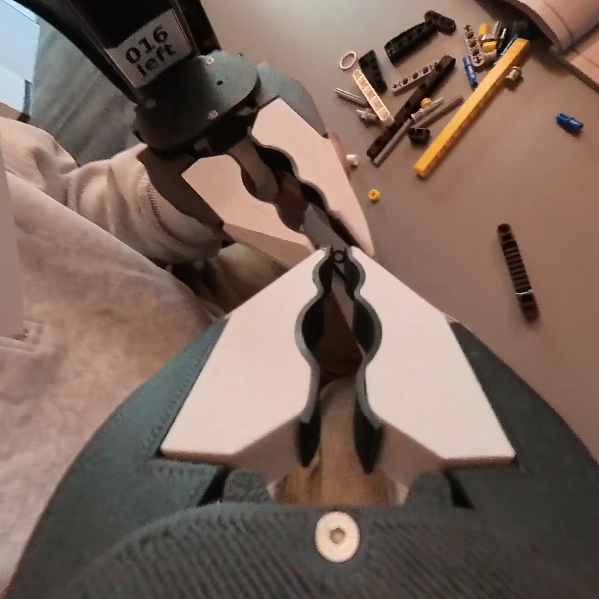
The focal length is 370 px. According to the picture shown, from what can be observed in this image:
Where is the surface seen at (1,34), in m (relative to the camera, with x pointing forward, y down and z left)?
(3.511, -2.384, 2.626)

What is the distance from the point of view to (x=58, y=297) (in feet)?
0.82

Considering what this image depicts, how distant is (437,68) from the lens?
0.24 meters

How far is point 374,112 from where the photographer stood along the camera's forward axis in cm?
27.4

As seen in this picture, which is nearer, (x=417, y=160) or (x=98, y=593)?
(x=98, y=593)

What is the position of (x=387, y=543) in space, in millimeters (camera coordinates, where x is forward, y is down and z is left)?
(50, 32, -12)

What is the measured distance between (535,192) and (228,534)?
0.23 meters

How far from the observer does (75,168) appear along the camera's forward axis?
354 millimetres

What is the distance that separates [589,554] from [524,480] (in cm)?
1.1

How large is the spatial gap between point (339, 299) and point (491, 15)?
0.741ft

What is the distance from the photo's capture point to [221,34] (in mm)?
446

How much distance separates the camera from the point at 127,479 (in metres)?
0.07

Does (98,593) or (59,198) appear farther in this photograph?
(59,198)

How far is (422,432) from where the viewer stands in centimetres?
6.7

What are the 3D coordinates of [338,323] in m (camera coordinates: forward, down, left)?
(0.320, 0.020, -0.037)

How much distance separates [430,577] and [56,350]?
0.803 feet

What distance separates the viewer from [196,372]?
83 millimetres

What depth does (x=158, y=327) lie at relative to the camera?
26.8 cm

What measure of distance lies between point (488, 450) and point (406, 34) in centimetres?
31.5

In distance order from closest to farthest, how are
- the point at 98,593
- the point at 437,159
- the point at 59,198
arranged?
1. the point at 98,593
2. the point at 437,159
3. the point at 59,198

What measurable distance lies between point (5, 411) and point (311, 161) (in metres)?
0.20

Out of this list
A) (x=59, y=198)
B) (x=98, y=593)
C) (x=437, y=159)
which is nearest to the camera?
(x=98, y=593)
